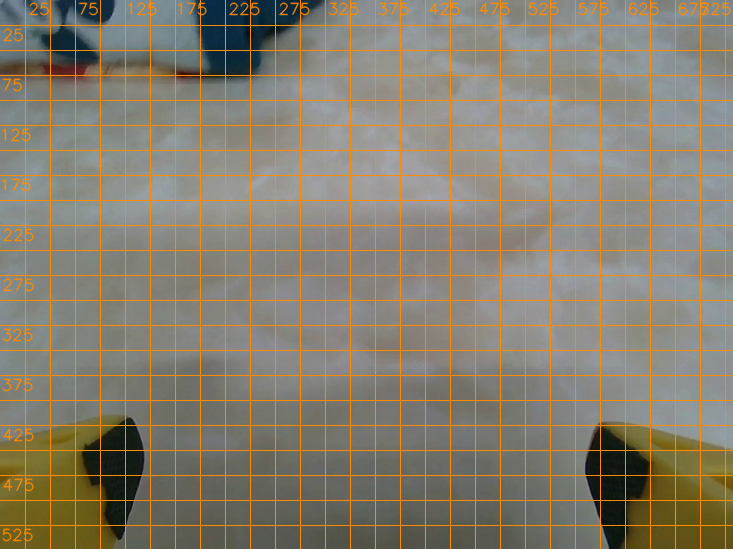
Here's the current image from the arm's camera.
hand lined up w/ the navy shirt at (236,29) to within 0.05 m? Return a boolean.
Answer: false
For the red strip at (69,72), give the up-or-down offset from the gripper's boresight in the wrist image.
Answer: up: 0.066 m
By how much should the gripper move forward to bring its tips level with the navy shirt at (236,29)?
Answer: 0.201 m
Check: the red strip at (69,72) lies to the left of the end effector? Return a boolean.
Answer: true
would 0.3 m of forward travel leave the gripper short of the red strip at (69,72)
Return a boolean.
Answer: false
